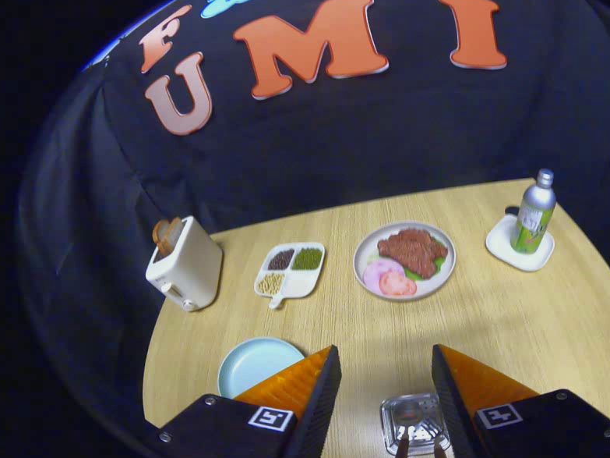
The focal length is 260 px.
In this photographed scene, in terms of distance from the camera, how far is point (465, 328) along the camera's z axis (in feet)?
1.045

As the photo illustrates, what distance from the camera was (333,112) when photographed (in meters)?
0.608

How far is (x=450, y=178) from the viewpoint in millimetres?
652

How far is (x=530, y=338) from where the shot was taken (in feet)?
0.796

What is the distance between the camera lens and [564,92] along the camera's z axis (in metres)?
0.314

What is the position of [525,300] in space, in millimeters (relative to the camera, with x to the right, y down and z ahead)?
(367, 140, 299)

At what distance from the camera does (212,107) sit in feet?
2.172

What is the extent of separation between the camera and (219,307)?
23.49 inches

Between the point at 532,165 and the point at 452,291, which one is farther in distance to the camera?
the point at 532,165

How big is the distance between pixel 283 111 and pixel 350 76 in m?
0.209

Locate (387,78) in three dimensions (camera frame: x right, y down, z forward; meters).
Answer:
(0.162, -0.427, 0.501)

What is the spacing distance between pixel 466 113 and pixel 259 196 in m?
0.701

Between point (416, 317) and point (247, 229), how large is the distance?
0.643 metres

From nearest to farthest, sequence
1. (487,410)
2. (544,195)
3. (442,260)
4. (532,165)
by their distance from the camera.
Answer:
(487,410) → (544,195) → (442,260) → (532,165)

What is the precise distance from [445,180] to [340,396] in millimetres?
693

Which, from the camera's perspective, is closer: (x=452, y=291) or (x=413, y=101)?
(x=452, y=291)

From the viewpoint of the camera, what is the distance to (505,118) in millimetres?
462

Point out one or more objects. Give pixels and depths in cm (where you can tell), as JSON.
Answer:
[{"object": "pale blue plate", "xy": [255, 362], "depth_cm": 41.9}, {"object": "wire cutlery holder", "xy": [414, 422]}, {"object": "worktop", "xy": [544, 322], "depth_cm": 24.8}]
